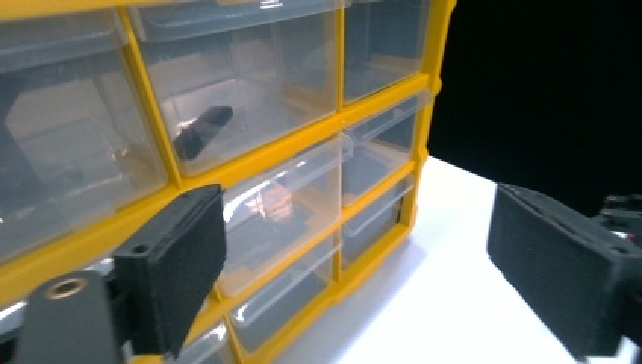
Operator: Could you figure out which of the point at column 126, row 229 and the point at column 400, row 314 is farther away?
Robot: Farther: the point at column 400, row 314
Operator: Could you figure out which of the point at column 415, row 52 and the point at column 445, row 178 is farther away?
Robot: Farther: the point at column 445, row 178
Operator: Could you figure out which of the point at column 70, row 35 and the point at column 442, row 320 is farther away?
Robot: Farther: the point at column 442, row 320
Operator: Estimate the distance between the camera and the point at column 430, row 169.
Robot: 555 mm, roughly.
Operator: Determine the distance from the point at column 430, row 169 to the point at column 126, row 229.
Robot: They're about 490 mm apart.
